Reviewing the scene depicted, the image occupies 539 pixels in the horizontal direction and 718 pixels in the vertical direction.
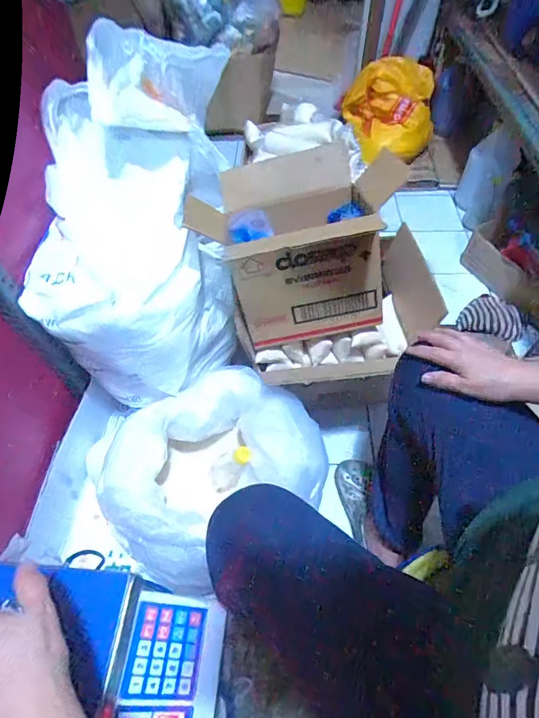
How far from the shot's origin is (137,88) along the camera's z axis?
660mm

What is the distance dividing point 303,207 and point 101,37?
1.555 feet

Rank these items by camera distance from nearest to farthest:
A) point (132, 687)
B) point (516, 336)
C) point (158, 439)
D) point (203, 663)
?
point (132, 687)
point (203, 663)
point (158, 439)
point (516, 336)

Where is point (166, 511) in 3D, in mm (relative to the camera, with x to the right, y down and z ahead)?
(-165, 247, 636)

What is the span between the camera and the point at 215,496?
2.839ft

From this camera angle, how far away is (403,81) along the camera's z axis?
153.7cm

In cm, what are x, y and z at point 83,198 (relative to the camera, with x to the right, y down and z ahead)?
(-33.4, -28.9, 70.9)

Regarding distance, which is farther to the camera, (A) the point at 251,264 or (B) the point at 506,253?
(B) the point at 506,253

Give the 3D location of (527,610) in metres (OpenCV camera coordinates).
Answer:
(0.139, 0.135, 0.211)

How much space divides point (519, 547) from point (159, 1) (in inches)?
71.70

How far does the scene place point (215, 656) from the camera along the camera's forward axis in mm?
417

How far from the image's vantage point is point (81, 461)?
853mm

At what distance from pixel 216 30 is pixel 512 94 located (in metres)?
1.061

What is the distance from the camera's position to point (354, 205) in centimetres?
73.3

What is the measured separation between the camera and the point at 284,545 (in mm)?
436

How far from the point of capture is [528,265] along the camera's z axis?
1014 mm

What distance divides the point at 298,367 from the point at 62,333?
1.432 ft

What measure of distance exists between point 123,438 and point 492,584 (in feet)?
1.884

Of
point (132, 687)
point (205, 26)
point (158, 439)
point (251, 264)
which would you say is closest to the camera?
point (132, 687)

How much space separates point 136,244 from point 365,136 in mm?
1087

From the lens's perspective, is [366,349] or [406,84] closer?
[366,349]

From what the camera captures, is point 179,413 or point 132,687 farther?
point 179,413

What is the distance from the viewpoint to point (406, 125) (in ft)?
4.572
